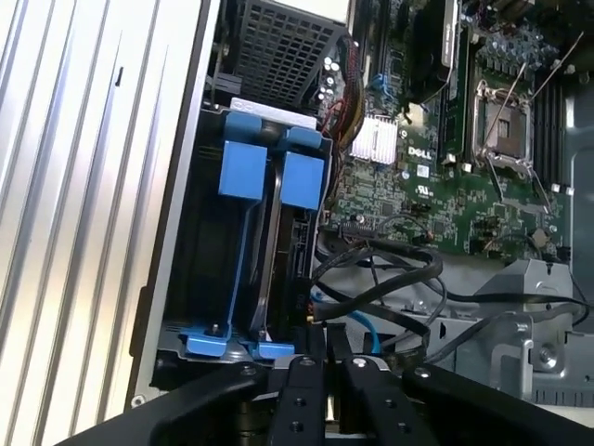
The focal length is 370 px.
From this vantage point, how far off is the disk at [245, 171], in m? Estimated at 0.174 m.
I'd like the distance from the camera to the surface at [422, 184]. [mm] It's roughly 359 mm from the lens.
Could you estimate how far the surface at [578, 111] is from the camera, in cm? Roughly 41.4 cm.
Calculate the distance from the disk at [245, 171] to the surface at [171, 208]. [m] Somewhere around 0.041 m.
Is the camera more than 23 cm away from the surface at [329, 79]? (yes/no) Yes
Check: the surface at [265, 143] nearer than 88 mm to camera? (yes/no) No
